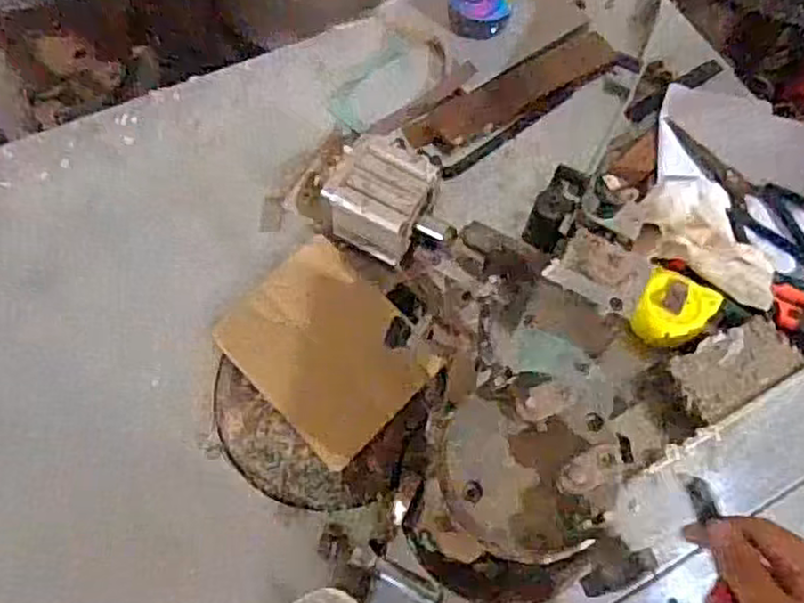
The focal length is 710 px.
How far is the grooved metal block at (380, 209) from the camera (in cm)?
65.4
